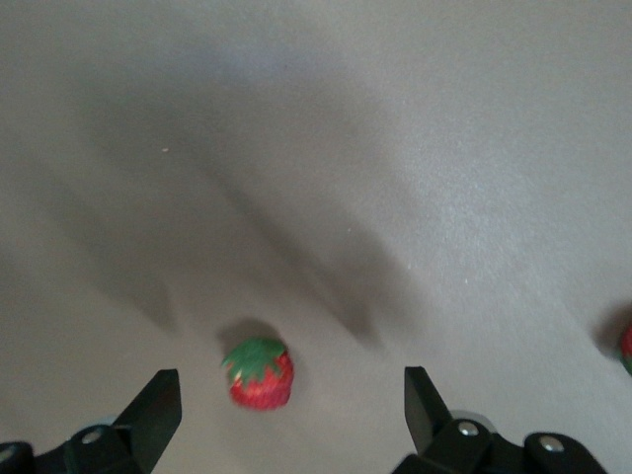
What depth would a depth sensor at the camera report for the strawberry near (x=260, y=365)? (in centimetres) Leave out the unit. 16.7
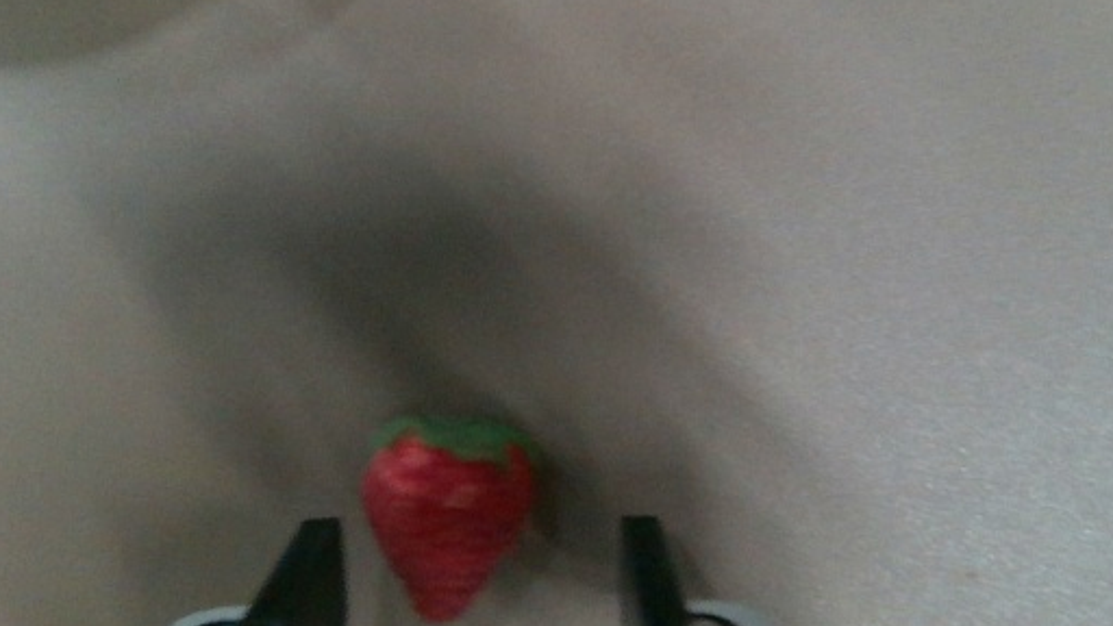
What depth would a depth sensor at the camera report for the strawberry? (in centimetres) Leave out the unit. 15.4
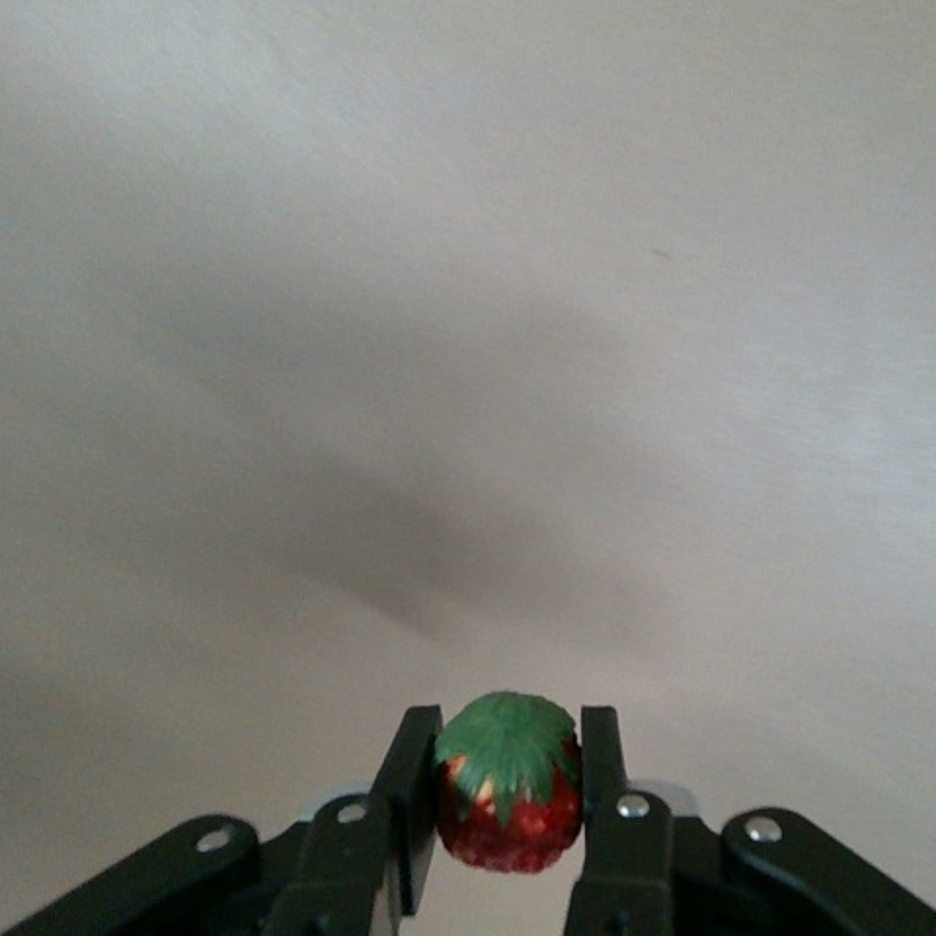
What depth would a depth sensor at the camera report for the strawberry? (in centimetres) Leave out the unit. 13.2
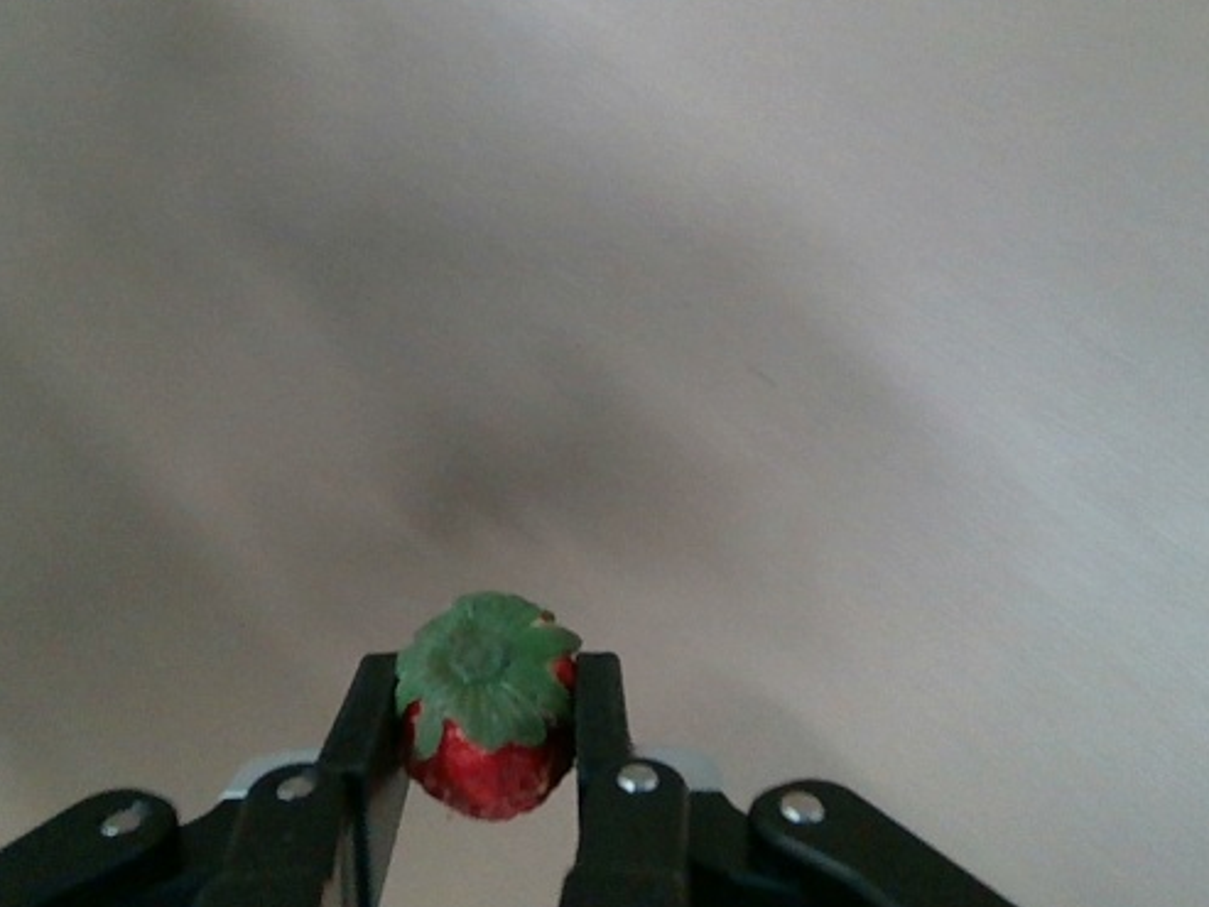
What depth would a depth sensor at the camera report for the strawberry? (in centimetres) Leave out the unit. 13.9
